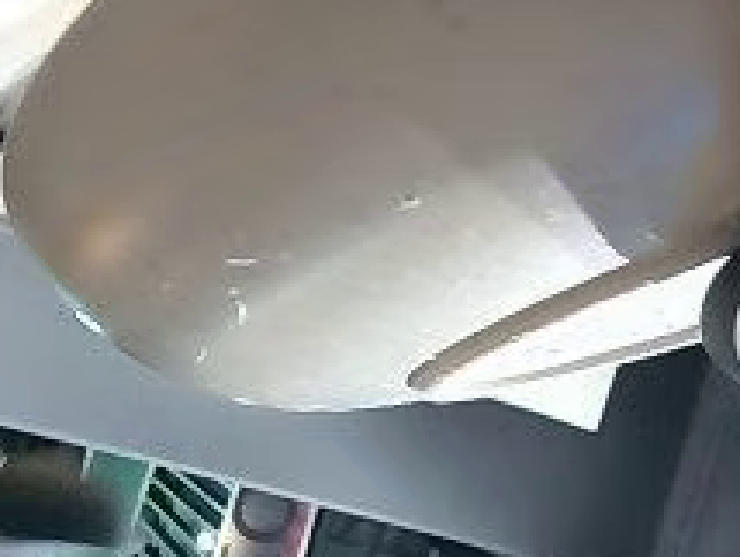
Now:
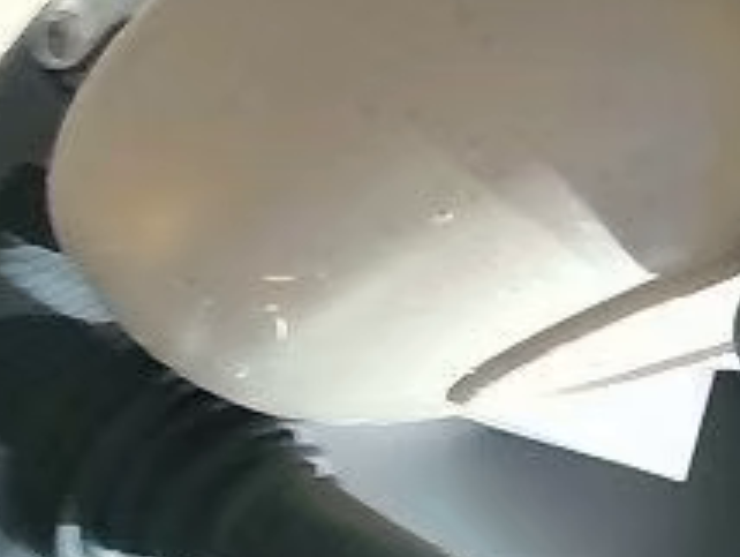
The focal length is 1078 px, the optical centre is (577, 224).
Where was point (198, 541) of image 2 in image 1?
moved
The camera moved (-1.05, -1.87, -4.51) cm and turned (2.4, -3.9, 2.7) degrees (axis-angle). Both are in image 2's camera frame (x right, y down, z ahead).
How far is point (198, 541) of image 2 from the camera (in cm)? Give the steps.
In image 1: it moved, so can't triangulate
Depth by eye ≈ 19.4 cm
